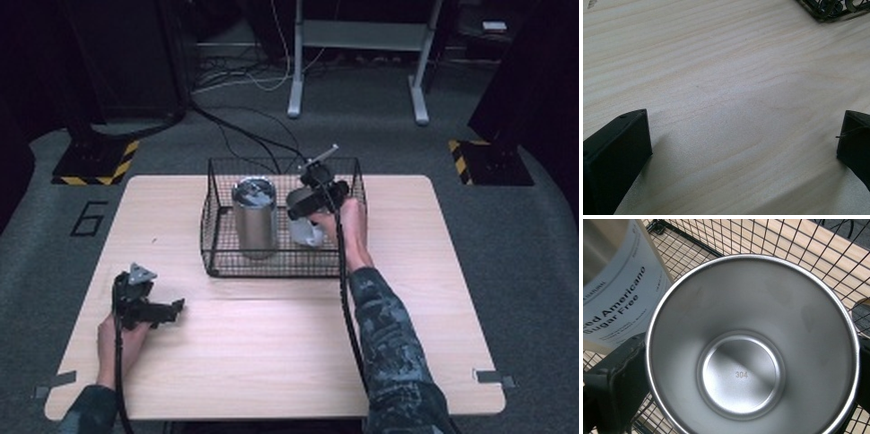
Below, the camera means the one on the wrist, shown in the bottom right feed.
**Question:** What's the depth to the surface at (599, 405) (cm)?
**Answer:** 5.8cm

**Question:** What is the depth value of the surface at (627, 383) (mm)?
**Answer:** 65mm

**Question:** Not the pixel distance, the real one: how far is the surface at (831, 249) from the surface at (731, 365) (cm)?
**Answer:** 22.1cm

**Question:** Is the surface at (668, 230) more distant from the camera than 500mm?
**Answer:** no

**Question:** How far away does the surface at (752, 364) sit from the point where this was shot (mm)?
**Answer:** 118mm

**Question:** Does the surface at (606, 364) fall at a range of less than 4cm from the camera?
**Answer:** no

